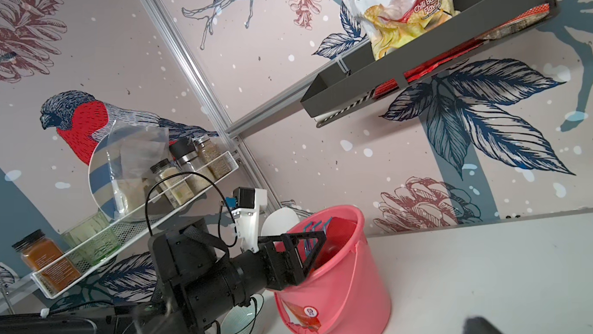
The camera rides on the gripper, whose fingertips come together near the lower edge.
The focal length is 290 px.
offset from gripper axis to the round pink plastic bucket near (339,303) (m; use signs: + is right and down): (0.028, 0.291)
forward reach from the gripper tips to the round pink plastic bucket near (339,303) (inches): 9.8
